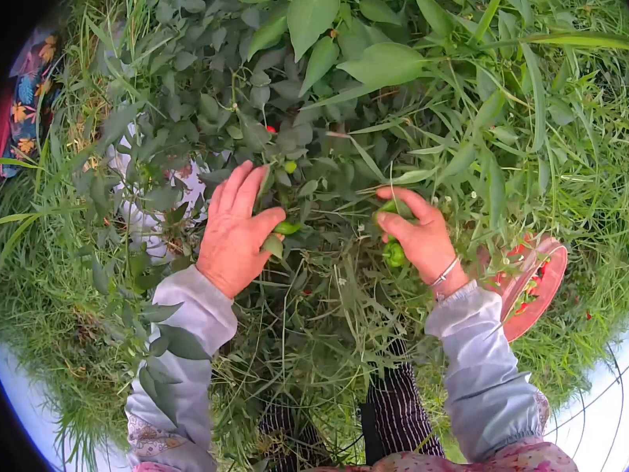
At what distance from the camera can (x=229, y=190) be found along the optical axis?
0.842 ft

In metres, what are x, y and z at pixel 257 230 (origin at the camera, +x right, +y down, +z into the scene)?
(-0.061, -0.006, 0.254)

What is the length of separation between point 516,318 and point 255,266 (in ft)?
2.47

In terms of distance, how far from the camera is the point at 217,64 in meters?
0.21

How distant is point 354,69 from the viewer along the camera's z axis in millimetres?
117

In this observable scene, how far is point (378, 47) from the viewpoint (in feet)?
0.36

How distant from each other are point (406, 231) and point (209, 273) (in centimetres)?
22.2

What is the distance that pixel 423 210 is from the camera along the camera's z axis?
26.6cm

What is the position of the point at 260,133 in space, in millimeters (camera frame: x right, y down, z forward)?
(-57, -102, 224)

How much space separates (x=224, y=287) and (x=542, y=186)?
1.294 feet

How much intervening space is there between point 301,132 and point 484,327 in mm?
307

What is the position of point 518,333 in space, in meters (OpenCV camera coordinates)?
(0.598, 0.296, 0.480)

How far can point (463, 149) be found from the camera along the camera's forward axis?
0.447ft

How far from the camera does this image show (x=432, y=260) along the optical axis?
0.786ft

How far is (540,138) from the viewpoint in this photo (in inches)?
3.25

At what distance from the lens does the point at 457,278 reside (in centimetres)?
23.1
